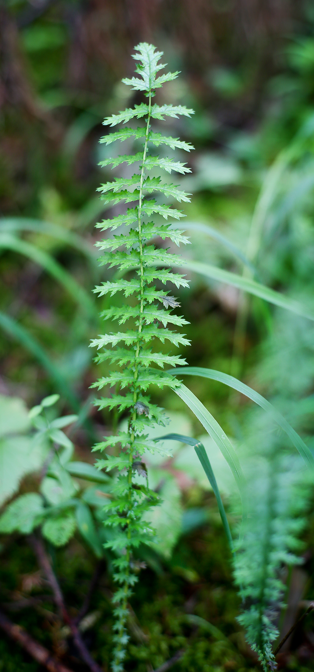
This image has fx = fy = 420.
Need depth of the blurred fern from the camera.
around 140 mm
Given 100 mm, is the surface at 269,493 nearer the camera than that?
nope
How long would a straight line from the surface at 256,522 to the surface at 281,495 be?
around 12 mm
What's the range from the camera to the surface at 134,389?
around 147 mm
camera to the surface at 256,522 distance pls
around 142 mm
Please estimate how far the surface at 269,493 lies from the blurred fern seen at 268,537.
around 14 mm
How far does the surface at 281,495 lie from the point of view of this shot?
around 141 mm
